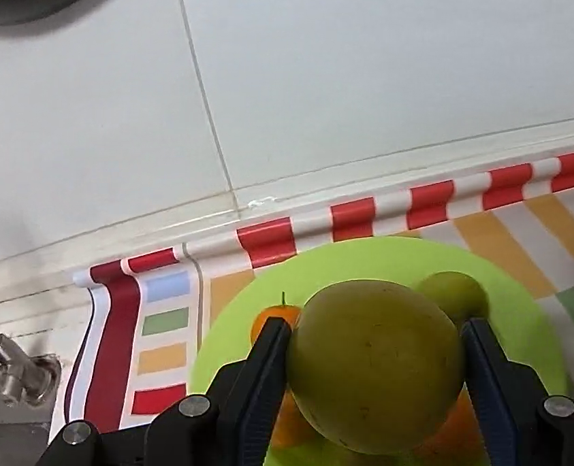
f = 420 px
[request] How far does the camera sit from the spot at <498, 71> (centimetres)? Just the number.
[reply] 28.7
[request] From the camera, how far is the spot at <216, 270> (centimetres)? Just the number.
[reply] 34.6
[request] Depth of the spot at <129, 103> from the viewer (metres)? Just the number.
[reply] 0.278
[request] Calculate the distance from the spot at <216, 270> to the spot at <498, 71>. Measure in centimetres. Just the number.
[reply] 28.4
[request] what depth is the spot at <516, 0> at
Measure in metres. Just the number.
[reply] 0.251
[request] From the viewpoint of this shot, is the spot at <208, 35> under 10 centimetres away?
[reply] no
